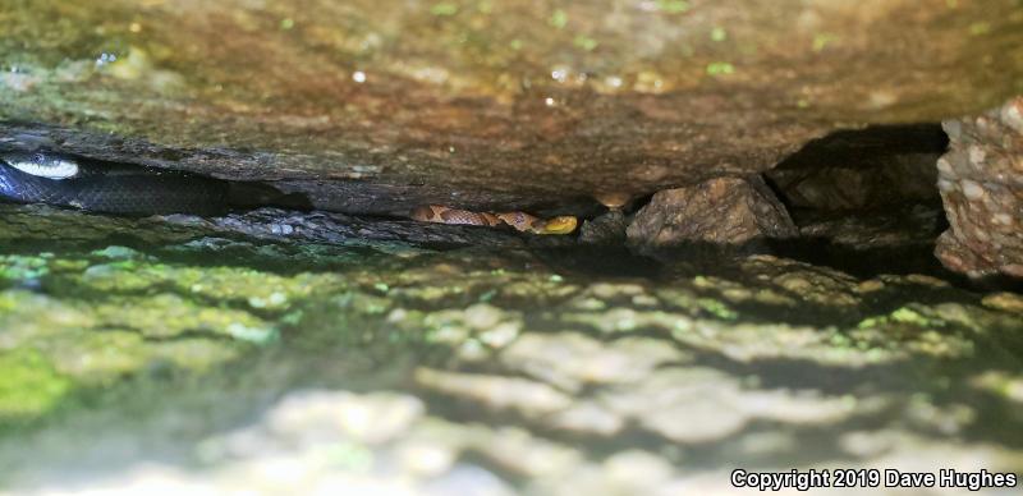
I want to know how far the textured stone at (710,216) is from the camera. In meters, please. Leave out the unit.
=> 0.576
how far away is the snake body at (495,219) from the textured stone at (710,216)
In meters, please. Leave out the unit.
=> 0.185
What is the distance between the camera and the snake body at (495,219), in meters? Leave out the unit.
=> 0.693
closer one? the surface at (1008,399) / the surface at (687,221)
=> surface at (1008,399)
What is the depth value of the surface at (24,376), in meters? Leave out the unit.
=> 0.339
